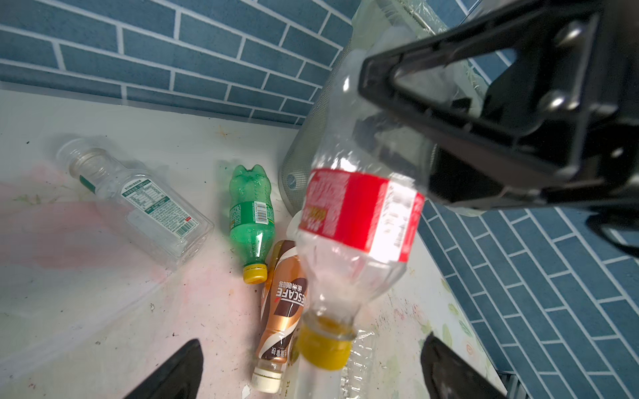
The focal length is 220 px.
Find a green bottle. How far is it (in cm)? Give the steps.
Position in the image: (251, 218)
Endpoints: (251, 169), (253, 283)
Apparent size = sqrt((253 - 251)**2 + (283 - 169)**2) = 114 px
Real size ~ 15.5 cm
Depth = focal length * real size / apparent size = 220 * 15.5 / 114 = 29.9 cm
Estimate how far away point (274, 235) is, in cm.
31.9
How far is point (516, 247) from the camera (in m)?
0.53
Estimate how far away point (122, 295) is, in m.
0.24
